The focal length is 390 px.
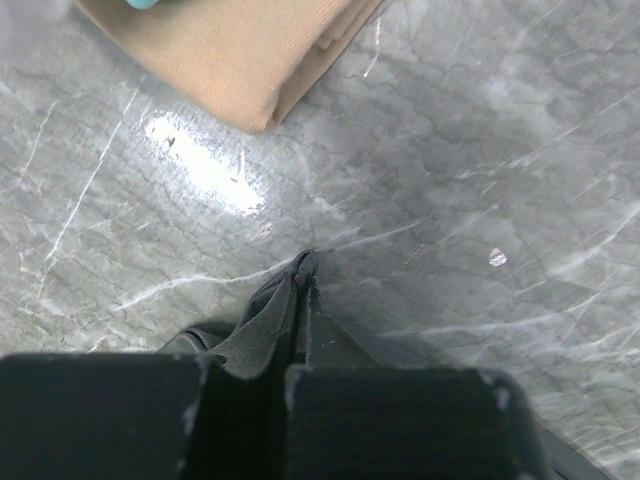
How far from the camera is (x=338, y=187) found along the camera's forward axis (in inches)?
5.59

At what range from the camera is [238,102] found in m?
0.104

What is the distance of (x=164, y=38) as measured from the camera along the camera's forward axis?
10.5 centimetres

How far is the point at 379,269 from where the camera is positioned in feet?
0.501

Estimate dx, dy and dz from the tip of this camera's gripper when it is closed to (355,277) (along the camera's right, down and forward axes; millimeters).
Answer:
(20, -4, 6)

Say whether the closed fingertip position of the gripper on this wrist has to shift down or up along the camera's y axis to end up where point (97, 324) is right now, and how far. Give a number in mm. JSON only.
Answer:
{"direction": "down", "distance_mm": 19}

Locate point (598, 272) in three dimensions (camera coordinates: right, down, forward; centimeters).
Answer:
(10.6, 1.1, 14.7)

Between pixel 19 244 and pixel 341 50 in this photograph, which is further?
pixel 19 244

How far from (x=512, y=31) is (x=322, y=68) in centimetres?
6.0

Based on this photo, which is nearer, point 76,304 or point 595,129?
point 595,129

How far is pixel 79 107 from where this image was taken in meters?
0.138

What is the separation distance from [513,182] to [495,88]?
0.033 m

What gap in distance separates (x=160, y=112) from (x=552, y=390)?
0.638 feet

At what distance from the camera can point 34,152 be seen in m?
0.145

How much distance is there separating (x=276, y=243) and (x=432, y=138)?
2.69 inches

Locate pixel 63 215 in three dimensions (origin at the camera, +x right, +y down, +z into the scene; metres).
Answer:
(-0.101, -0.011, 0.154)

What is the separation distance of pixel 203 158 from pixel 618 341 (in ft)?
0.587

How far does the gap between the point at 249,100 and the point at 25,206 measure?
11.3cm

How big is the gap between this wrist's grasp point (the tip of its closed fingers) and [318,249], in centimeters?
1.6

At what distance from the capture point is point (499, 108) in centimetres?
12.9

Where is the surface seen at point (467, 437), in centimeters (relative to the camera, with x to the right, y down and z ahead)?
(1.1, 1.5, 3.0)

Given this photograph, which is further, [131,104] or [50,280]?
[50,280]

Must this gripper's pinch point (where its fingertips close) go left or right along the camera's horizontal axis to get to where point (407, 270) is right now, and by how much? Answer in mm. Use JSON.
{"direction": "right", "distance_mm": 40}

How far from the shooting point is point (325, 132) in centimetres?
13.5

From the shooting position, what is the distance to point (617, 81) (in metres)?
0.123
